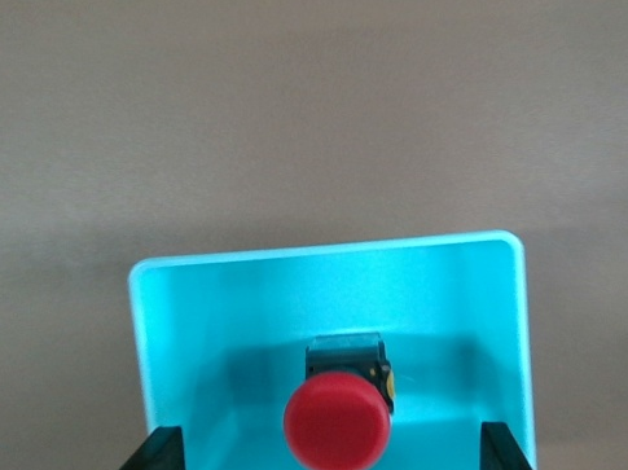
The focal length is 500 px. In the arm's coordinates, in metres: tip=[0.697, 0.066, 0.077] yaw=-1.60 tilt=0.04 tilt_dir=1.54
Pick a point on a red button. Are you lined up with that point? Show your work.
Red button: at (337, 424)
Spot straight below the gripper: (337, 425)
Error right in the picture ≈ 0.000 m
Error up in the picture ≈ 0.001 m
Picture right, in the arm's axes = (cos(yaw), sin(yaw)) = (cos(-1.60), sin(-1.60)) = (-0.029, -1.000)
Picture up, in the arm's axes = (-sin(yaw), cos(yaw)) = (1.000, -0.029)
Move = error right × picture right + error up × picture up = 0.000 × (-0.029, -1.000) + 0.001 × (1.000, -0.029) = (0.001, 0.000) m
Goal = tip + move = (0.697, 0.066) + (0.001, 0.000) = (0.698, 0.066) m
Length of the move = √(0.001² + 0.000²) = 0.001 m
Lined up (within 0.02 m)? 0.001 < 0.02, so yes
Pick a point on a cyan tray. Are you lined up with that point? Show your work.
Cyan tray: at (183, 332)
Spot straight below the gripper: (337, 425)
Error right in the picture ≈ -0.069 m
Error up in the picture ≈ 0.023 m
Picture right, in the arm's axes = (cos(yaw), sin(yaw)) = (cos(-1.60), sin(-1.60)) = (-0.029, -1.000)
Picture up, in the arm's axes = (-sin(yaw), cos(yaw)) = (1.000, -0.029)
Move = error right × picture right + error up × picture up = -0.069 × (-0.029, -1.000) + 0.023 × (1.000, -0.029) = (0.025, 0.068) m
Goal = tip + move = (0.697, 0.066) + (0.025, 0.068) = (0.722, 0.134) m
Length of the move = √(0.025² + 0.068²) = 0.072 m
Lined up (within 0.02 m)? 0.072 ≥ 0.02, so no
